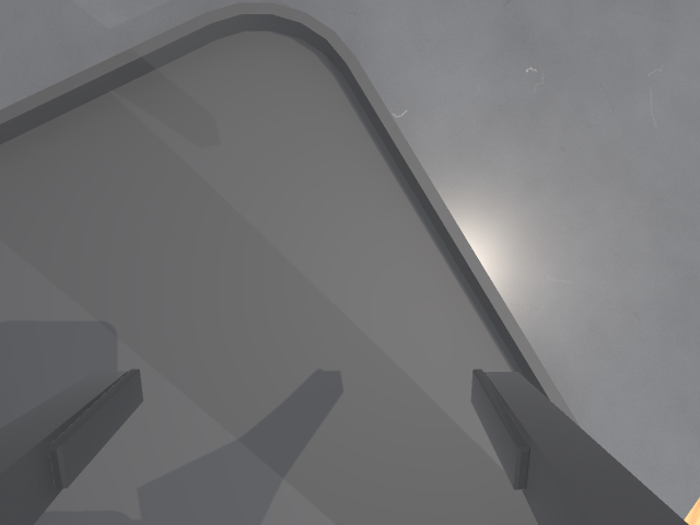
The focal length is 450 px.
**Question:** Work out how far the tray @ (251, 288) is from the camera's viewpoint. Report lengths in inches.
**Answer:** 6.6 in.

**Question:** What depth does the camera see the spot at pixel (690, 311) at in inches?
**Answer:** 7.4 in.

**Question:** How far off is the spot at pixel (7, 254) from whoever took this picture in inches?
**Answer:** 6.3 in.

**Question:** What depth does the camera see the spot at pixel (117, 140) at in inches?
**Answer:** 6.6 in.

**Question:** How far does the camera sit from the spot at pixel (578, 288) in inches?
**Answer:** 7.2 in.

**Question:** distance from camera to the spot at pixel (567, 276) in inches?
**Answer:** 7.2 in.

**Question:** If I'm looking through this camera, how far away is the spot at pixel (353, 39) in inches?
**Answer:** 7.3 in.

